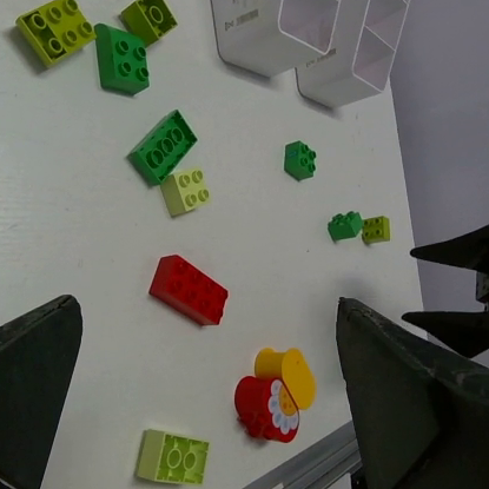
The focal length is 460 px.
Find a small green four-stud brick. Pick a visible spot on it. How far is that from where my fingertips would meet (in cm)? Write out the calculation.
Where the fingertips would meet: pixel (206, 307), depth ≈ 14.9 cm
Small green four-stud brick: pixel (298, 156), depth ≈ 51.0 cm
Ahead = object depth - fingertip depth = 51.0 - 14.9 = 36.1 cm
Right of the fingertips ≈ 8.9 cm
Down from the fingertips ≈ -12.6 cm
Total distance = √(ahead² + right² + down²) = √(36.1² + 8.9² + (-12.6)²) = 39.3 cm
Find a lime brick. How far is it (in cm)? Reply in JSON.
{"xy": [55, 27], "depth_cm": 29.8}
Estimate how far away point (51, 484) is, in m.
0.278
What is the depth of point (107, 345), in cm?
32.0
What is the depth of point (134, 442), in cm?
32.6
